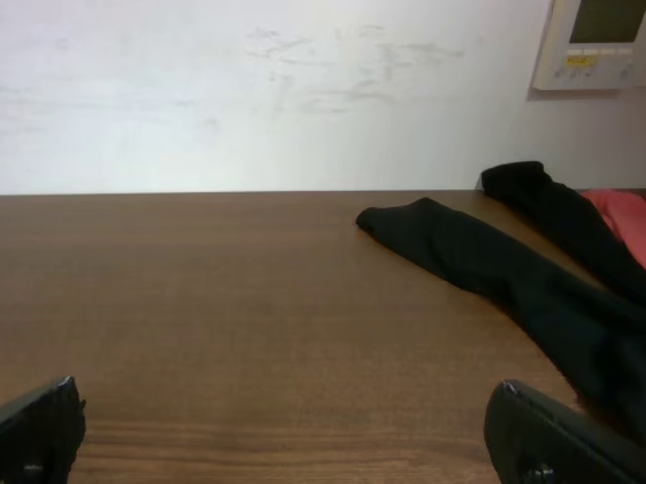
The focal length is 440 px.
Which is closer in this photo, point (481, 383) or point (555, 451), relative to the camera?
point (555, 451)

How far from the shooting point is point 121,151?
576 mm

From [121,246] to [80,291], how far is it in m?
0.09

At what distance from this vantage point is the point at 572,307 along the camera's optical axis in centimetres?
39.6

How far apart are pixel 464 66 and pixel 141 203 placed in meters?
0.46

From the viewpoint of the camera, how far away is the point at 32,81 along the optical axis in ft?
1.71

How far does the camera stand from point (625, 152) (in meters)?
0.65

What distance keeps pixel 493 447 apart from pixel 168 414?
0.821ft

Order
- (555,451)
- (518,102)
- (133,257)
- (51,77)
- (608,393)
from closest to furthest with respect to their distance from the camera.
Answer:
(555,451), (608,393), (133,257), (51,77), (518,102)

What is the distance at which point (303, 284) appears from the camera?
0.43 metres

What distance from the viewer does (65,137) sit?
1.832ft

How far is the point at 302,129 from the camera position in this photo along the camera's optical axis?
588 mm

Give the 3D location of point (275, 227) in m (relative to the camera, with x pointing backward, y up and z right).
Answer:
(-0.531, 0.017, -0.059)

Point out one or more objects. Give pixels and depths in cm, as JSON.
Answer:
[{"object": "wall panel", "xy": [625, 41], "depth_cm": 56.5}, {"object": "white wall", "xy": [261, 94], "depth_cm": 56.0}]

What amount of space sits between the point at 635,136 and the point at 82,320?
729mm

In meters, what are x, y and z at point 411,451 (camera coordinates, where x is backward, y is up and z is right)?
(-0.279, -0.132, 0.055)

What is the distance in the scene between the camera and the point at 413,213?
536mm

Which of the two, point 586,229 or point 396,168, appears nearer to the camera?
point 586,229
